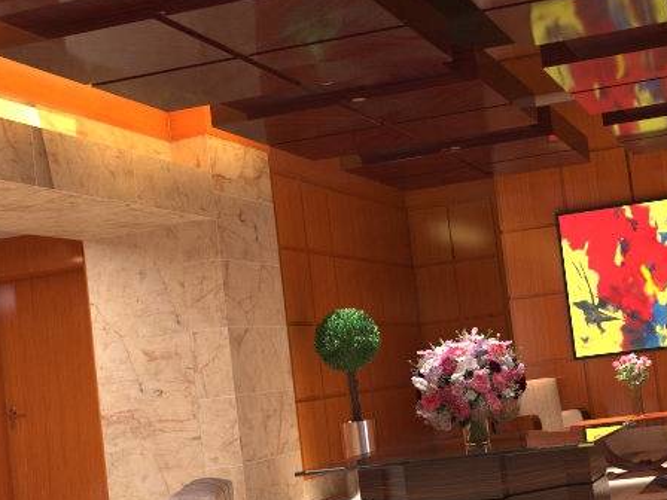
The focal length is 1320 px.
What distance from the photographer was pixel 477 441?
7.35 metres

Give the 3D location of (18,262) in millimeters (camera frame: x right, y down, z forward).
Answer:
(-3193, 131, 13879)

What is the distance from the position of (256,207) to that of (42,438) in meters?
3.63

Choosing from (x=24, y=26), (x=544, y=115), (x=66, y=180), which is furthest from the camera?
(x=544, y=115)

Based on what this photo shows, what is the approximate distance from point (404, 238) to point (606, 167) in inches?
145

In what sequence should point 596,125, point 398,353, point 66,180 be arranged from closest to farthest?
point 66,180
point 596,125
point 398,353

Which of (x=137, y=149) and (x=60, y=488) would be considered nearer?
(x=137, y=149)

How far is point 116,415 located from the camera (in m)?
11.9

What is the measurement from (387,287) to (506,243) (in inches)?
81.3

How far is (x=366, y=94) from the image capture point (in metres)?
10.00

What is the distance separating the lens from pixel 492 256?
17870 mm

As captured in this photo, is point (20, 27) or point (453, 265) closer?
point (20, 27)

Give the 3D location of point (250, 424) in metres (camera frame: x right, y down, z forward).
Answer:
(-0.72, 1.54, 11.74)

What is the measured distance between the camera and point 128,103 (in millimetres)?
11230

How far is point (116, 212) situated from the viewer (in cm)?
1063

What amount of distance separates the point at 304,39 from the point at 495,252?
10103 millimetres

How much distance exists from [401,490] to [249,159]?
234 inches

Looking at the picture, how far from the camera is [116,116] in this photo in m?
11.0

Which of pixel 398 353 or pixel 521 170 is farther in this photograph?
pixel 398 353

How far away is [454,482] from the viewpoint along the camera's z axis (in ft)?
22.3

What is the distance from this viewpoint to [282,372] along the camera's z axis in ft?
41.2

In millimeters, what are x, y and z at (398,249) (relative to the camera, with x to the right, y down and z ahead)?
(872, -10, 17682)

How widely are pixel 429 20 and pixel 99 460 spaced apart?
709 cm
